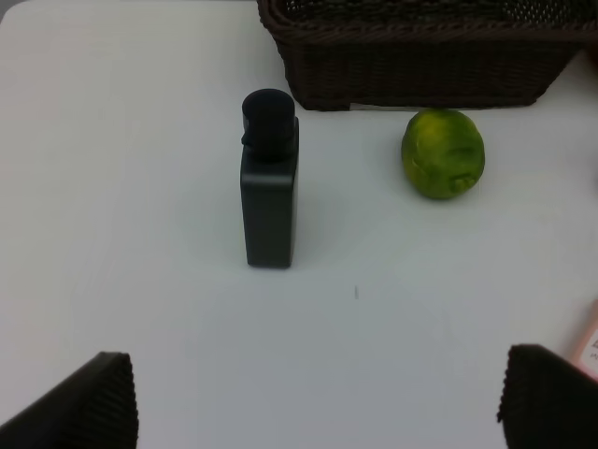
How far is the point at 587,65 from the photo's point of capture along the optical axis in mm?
606

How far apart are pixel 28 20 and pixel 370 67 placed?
380mm

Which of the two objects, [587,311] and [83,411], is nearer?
[83,411]

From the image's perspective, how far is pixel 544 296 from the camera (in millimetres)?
429

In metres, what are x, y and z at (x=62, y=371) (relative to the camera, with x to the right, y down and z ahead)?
(-0.155, 0.099, 0.378)

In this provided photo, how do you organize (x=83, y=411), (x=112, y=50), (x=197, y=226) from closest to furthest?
1. (x=83, y=411)
2. (x=197, y=226)
3. (x=112, y=50)

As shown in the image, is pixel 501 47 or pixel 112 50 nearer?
pixel 501 47

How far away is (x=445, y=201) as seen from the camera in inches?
18.99

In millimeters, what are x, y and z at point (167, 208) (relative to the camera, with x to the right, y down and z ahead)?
(-107, -10, 466)

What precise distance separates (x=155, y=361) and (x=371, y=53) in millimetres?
295

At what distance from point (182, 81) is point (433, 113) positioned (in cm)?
24.9

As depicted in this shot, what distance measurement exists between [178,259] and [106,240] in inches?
2.34

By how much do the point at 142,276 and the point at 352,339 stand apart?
6.38 inches

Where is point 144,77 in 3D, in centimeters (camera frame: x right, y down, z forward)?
(-15.1, -14.1, 56.4)

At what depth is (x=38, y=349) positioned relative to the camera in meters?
0.387

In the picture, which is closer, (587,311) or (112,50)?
(587,311)

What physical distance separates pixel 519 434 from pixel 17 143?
0.501 metres

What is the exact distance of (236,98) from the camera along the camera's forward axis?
1.807 ft

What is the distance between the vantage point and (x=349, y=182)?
492 mm

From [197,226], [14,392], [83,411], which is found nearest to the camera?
[83,411]

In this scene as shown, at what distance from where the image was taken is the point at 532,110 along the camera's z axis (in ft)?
1.821

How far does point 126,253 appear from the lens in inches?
17.25

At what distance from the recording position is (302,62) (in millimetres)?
481
